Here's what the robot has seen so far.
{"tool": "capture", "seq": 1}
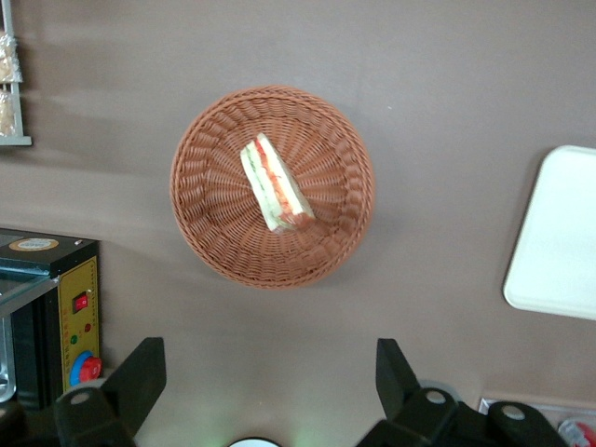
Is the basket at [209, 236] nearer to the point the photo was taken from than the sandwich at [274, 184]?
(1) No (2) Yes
(1) No

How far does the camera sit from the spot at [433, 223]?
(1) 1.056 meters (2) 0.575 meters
(2) 0.575 meters

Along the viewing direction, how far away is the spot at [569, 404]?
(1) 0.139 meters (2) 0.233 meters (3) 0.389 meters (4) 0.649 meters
(4) 0.649 meters

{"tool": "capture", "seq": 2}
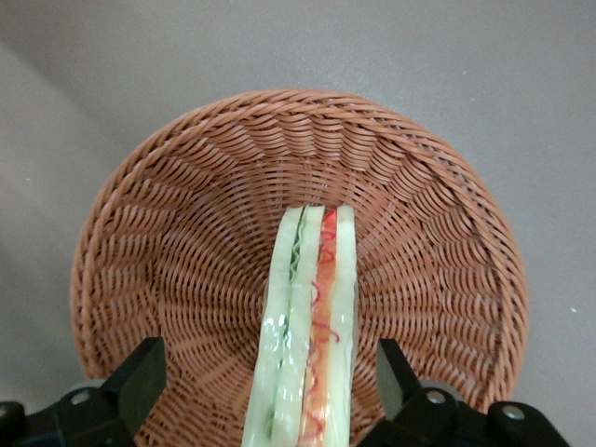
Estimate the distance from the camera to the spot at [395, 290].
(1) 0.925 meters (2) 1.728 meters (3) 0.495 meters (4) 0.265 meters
(4) 0.265 meters

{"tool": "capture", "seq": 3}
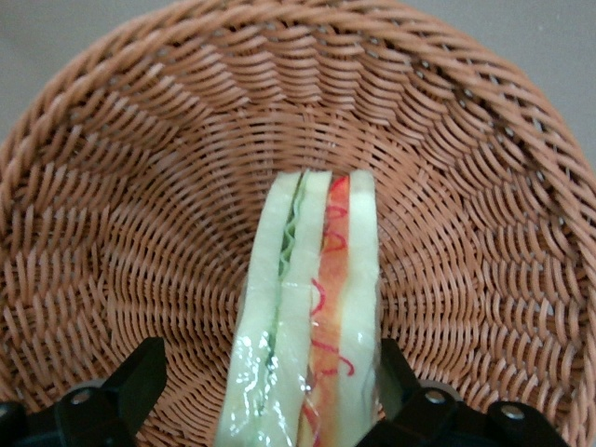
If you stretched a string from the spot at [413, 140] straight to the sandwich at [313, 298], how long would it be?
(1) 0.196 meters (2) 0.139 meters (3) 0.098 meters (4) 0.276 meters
(3) 0.098 meters

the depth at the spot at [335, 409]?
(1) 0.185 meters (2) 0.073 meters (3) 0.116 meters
(3) 0.116 meters

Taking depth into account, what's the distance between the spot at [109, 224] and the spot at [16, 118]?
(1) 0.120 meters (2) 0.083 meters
(2) 0.083 meters

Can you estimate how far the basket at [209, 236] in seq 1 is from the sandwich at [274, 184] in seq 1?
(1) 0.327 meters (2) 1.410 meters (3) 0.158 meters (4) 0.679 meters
(3) 0.158 meters

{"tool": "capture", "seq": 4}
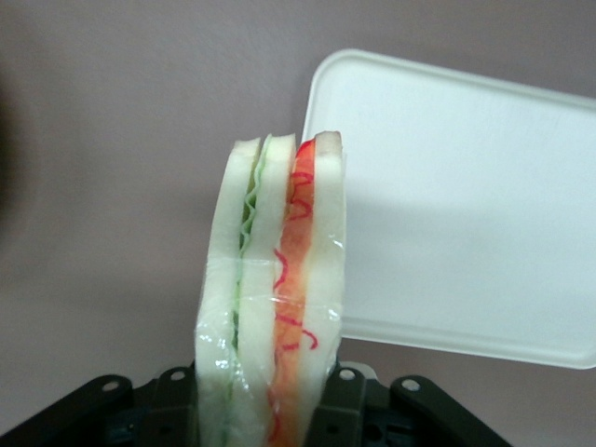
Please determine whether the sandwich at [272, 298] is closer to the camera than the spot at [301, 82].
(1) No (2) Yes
(2) Yes

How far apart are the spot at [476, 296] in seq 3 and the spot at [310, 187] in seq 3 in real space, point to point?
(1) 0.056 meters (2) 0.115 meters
(2) 0.115 meters

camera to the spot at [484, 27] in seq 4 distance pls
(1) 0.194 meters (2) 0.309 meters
(2) 0.309 meters

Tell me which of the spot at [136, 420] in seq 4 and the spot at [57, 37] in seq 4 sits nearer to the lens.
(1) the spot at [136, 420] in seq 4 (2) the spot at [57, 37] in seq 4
(1) the spot at [136, 420] in seq 4

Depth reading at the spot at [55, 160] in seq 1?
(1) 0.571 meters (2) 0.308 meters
(1) 0.571 meters

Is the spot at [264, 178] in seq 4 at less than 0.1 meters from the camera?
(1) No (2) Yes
(1) No

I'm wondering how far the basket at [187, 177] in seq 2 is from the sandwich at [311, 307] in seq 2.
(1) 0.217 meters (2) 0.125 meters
(2) 0.125 meters

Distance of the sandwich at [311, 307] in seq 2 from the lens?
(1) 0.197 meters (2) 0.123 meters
(1) 0.197 meters

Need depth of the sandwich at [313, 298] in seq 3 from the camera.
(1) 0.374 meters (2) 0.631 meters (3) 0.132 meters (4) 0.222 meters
(3) 0.132 meters

